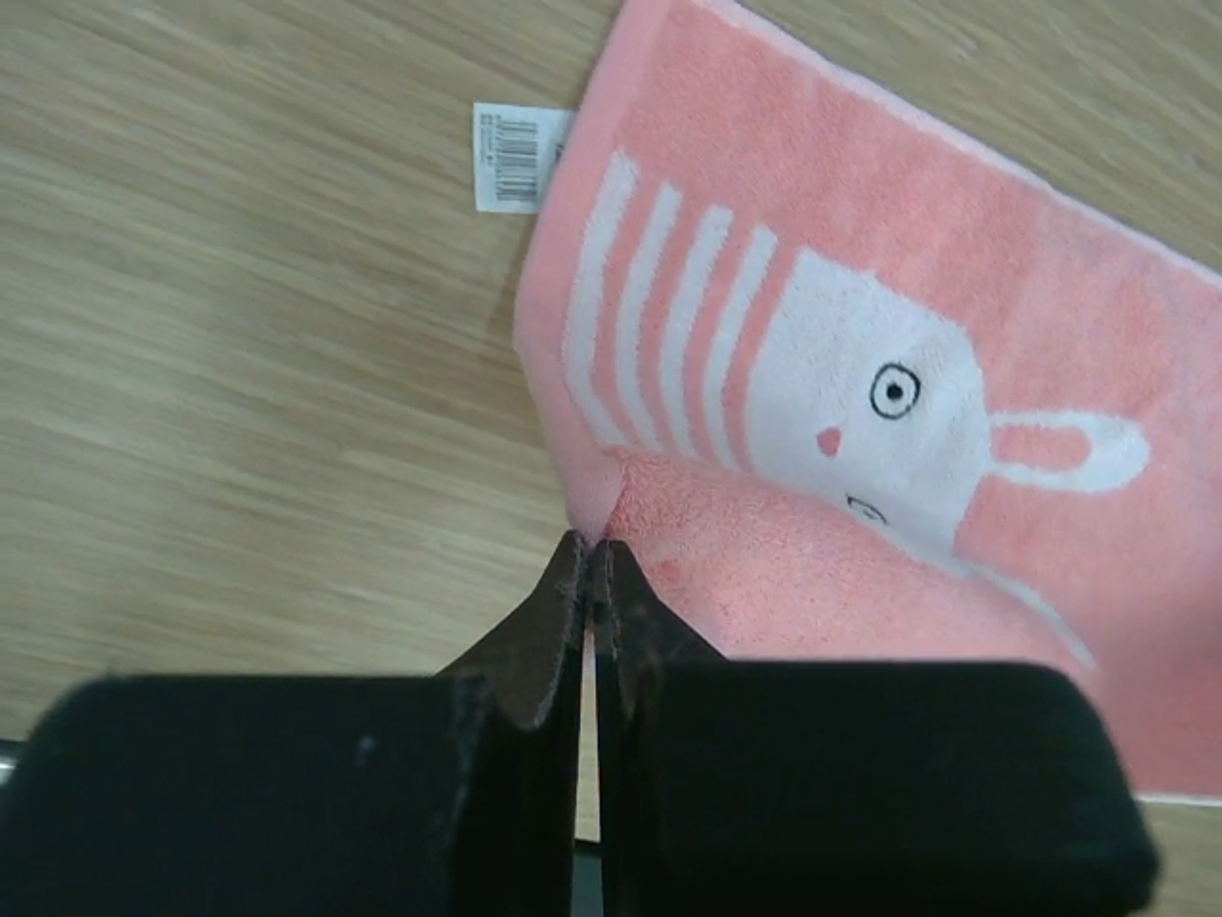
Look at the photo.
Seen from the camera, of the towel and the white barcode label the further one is the towel.
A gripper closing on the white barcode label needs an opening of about 1.0 inches.
